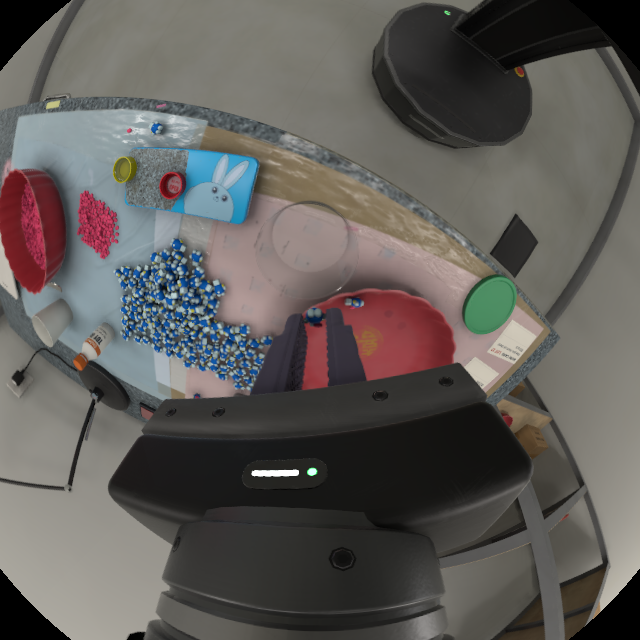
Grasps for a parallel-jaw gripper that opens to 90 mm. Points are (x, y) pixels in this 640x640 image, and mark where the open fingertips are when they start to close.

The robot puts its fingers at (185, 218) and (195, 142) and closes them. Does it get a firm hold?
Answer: Yes

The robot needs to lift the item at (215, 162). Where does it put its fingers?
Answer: [[176, 219], [188, 139]]

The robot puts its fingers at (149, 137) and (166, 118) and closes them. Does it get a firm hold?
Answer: Yes

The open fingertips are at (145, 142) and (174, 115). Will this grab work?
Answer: No

